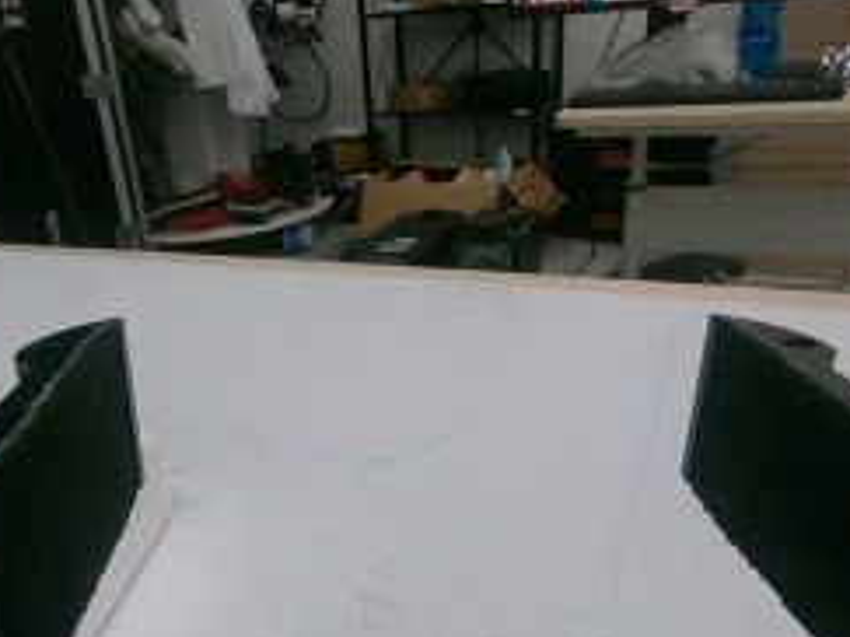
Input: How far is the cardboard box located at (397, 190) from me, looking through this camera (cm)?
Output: 255.8 cm.
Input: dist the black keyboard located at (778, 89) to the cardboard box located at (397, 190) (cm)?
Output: 142.9 cm.
